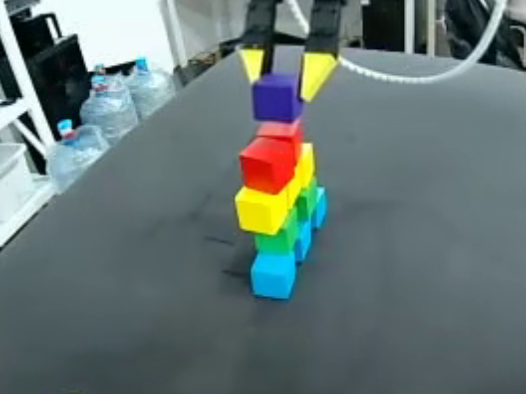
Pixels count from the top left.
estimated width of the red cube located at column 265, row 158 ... 4.0 cm
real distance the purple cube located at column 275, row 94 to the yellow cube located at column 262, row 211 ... 8.8 cm
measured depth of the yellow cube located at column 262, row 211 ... 31.4 cm
